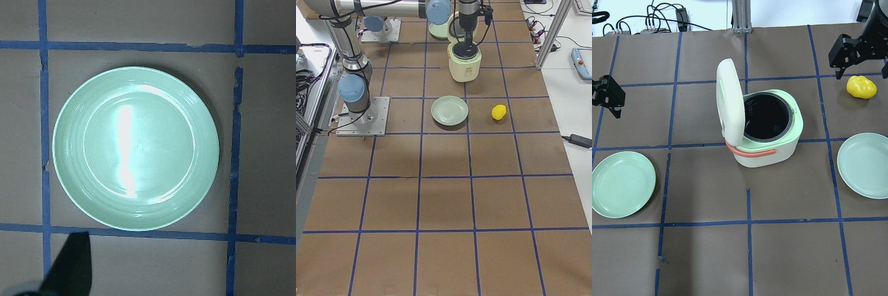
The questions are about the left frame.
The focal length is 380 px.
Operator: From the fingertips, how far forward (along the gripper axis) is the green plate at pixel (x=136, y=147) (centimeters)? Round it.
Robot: 32 centimeters.
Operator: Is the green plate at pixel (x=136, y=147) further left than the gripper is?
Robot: Yep.
